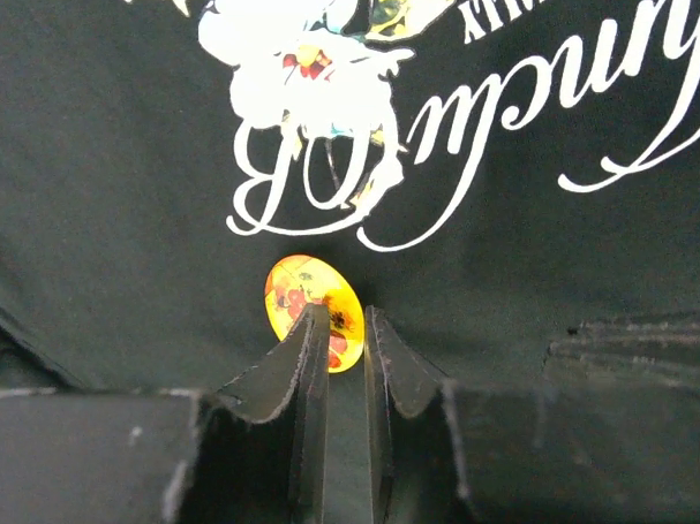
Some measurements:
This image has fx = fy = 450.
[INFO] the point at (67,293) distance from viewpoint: 18 cm.
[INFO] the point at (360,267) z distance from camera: 15 cm.
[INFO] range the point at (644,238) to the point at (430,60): 8 cm.
